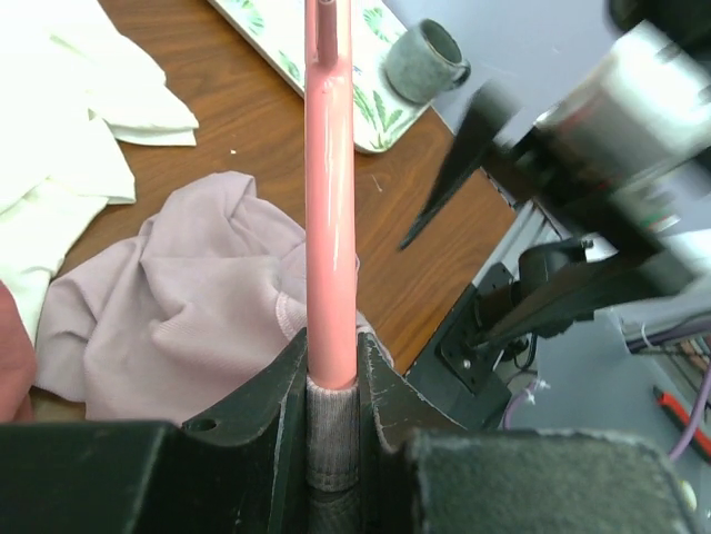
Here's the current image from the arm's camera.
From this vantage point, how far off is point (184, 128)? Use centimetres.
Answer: Close to 39.4 centimetres.
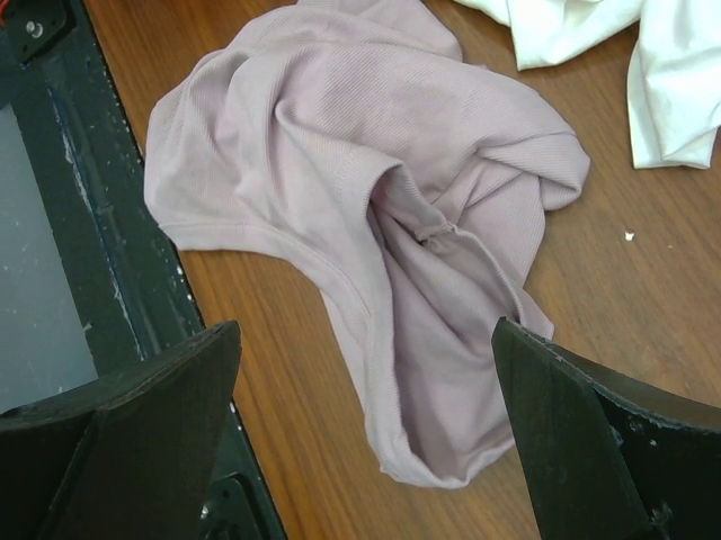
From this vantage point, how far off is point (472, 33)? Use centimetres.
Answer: Close to 27.8 centimetres.
